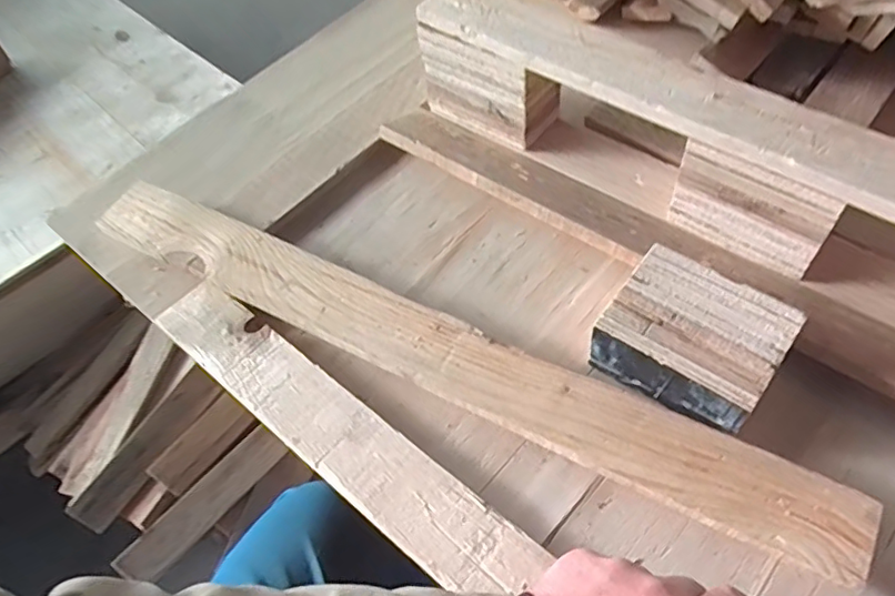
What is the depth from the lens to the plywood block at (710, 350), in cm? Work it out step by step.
Opposite edges: (612, 298), (773, 377)
Physical size across the view ~ 13.2 cm
Apparent size = sqrt((773 - 612)**2 + (377 - 298)**2) = 179 px
Focal length ~ 620 px
Distance = focal length * physical size / apparent size = 620 * 13.2 / 179 = 45.7 cm
